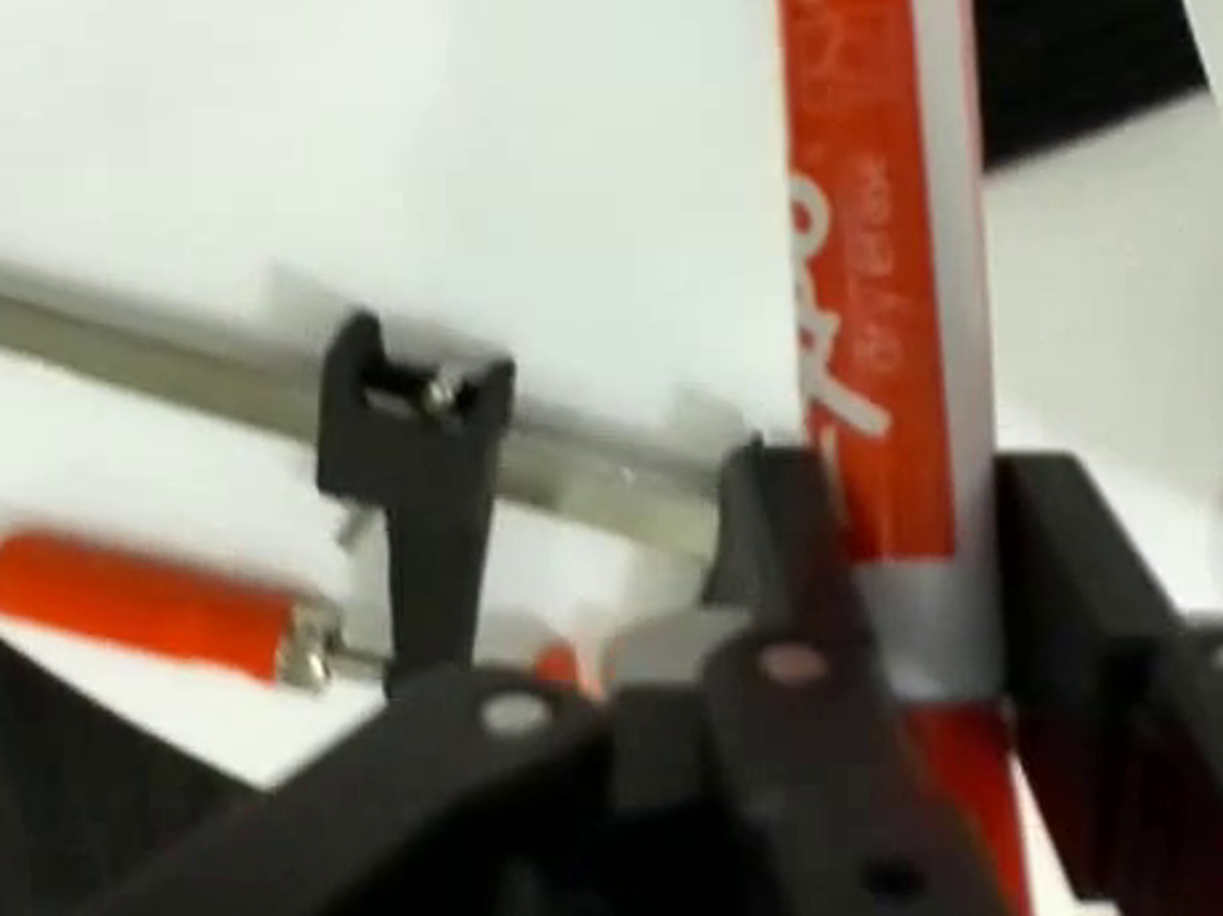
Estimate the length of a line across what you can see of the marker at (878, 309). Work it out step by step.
Real size ≈ 1.6 cm
Endpoints: (794, 315), (987, 302)
Size in pixels = √((987 - 794)² + (315 - 302)²) = 193 px
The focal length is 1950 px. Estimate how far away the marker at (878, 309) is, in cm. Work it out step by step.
Distance = focal length · real size / size in pixels = 1950 · 1.6 / 193 = 16.2 cm
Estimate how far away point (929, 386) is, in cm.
16.1
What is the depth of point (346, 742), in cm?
11.8
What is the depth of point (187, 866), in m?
0.106
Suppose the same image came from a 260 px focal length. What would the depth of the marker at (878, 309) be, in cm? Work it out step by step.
Distance = focal length · real size / size in pixels = 260 · 1.6 / 193 = 2.2 cm
